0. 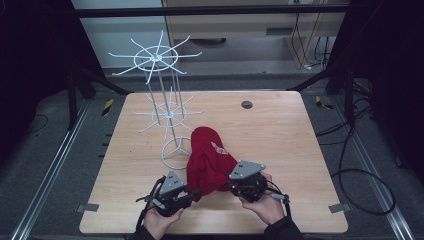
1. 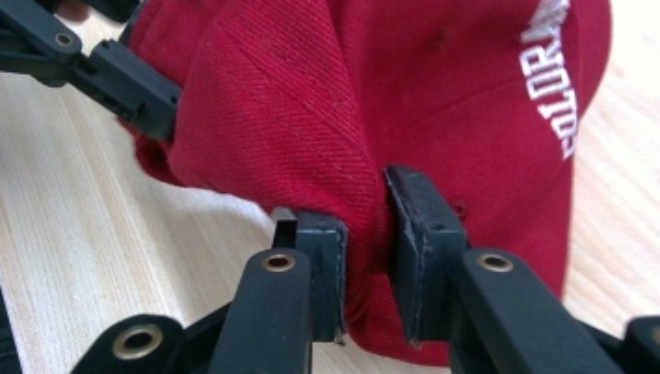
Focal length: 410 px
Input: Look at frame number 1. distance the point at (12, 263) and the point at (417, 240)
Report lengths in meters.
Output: approx. 0.20 m
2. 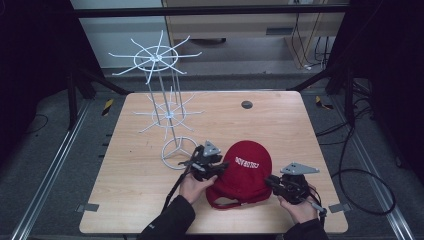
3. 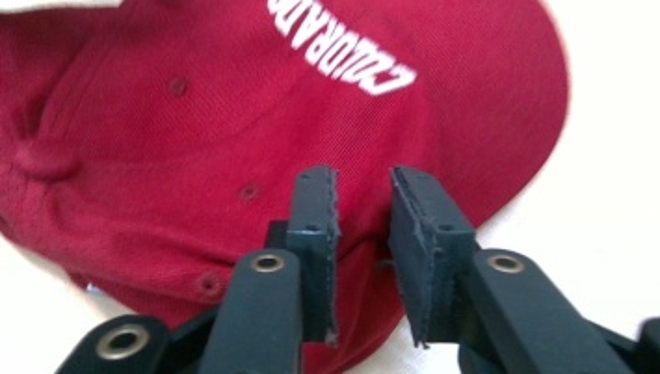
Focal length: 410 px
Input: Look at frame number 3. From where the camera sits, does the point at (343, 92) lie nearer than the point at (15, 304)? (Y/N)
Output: Y
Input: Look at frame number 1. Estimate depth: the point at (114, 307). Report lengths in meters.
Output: approx. 0.18 m
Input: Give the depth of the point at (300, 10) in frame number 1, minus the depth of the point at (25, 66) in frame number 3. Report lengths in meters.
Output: -0.07 m
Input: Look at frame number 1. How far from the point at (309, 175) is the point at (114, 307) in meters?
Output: approx. 0.15 m
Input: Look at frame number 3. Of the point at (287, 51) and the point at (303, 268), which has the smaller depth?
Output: the point at (303, 268)
